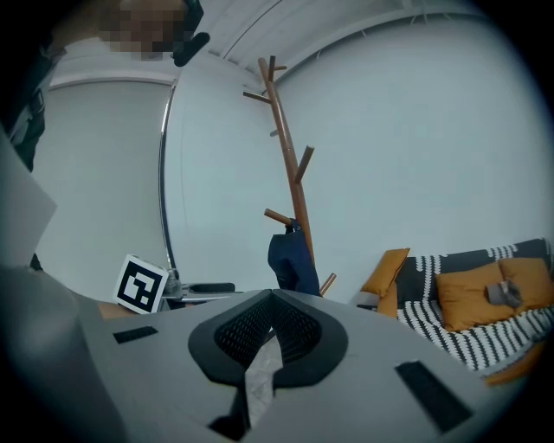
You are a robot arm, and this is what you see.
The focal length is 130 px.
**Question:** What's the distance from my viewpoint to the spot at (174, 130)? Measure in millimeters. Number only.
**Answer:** 552

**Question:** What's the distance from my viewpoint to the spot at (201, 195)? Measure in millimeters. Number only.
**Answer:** 672

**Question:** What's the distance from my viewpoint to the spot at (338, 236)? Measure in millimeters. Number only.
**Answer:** 920

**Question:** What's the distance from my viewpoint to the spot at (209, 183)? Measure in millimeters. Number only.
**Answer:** 705

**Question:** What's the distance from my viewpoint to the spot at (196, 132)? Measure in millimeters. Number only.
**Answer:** 644

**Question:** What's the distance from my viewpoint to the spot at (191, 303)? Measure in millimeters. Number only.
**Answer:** 145

